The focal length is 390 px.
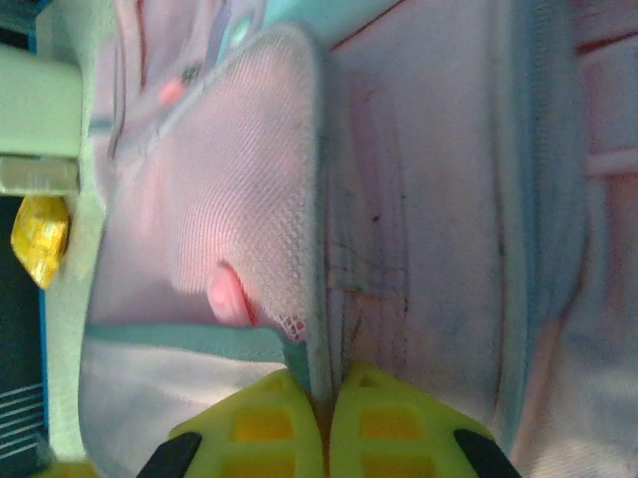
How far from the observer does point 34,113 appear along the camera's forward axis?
0.46 m

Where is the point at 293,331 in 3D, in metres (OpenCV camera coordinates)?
(-0.006, 0.020, 0.090)

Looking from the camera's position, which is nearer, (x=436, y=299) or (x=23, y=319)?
(x=436, y=299)

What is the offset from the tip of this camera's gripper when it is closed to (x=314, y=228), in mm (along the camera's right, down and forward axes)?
(-3, -38, 1)

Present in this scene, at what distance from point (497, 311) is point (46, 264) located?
600 millimetres

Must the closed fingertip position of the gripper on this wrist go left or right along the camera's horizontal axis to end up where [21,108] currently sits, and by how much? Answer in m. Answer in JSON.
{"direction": "left", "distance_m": 0.348}

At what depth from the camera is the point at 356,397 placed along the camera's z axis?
7.4 cm

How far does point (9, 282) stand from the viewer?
2.163 feet

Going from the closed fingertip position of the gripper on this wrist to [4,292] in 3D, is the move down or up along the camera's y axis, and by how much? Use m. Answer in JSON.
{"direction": "down", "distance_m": 0.049}

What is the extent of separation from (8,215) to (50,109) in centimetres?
29.3

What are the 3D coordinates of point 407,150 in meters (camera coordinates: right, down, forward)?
(0.030, -0.032, 0.133)

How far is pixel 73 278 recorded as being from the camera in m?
0.55

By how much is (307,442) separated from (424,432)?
0.02m

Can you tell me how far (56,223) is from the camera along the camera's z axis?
0.50 metres

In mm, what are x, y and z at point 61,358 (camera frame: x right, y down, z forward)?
(-404, 181, 601)

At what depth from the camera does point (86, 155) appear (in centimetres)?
49.1

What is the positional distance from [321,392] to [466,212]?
0.241ft

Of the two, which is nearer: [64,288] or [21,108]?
[21,108]

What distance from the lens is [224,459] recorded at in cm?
5.8

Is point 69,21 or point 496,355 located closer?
point 496,355

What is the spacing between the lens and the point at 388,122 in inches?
5.42

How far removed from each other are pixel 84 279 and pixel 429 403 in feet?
1.84

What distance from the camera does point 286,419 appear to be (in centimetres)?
7.0

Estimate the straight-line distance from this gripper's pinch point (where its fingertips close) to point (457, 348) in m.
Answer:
0.05

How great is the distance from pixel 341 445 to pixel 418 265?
76 millimetres

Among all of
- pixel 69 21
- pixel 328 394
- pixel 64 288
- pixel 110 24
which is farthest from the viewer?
pixel 64 288

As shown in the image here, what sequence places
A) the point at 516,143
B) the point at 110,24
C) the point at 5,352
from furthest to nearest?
the point at 5,352, the point at 110,24, the point at 516,143
